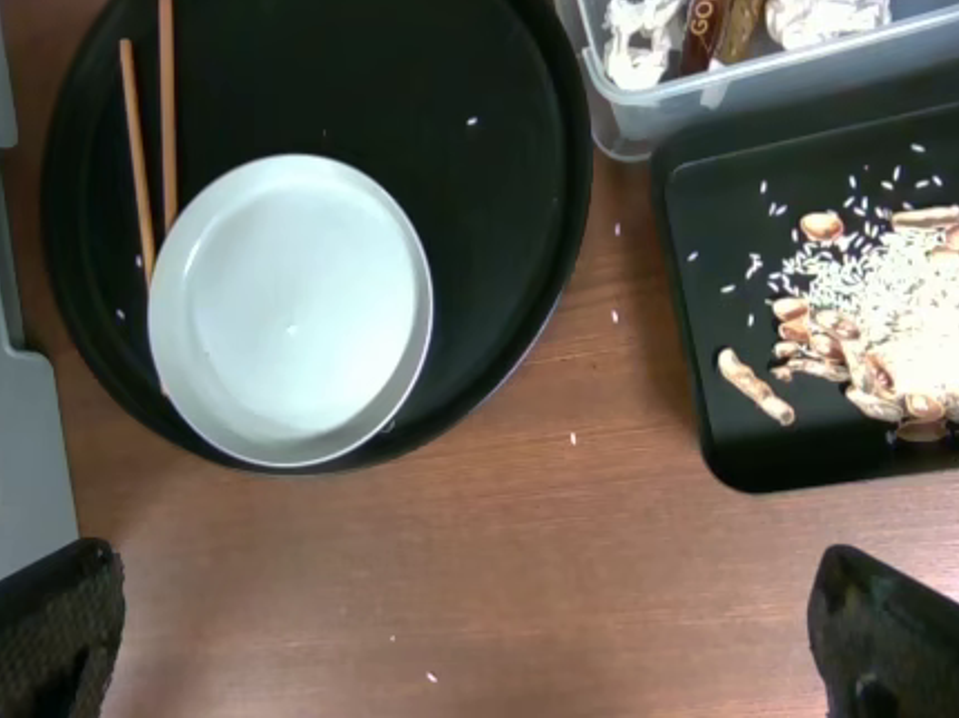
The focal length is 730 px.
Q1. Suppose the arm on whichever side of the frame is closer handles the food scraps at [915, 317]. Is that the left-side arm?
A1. no

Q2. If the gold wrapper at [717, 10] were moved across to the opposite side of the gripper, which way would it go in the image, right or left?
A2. left

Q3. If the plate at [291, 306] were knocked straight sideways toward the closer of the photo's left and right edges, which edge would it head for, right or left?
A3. left

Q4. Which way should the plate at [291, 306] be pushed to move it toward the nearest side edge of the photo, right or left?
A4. left

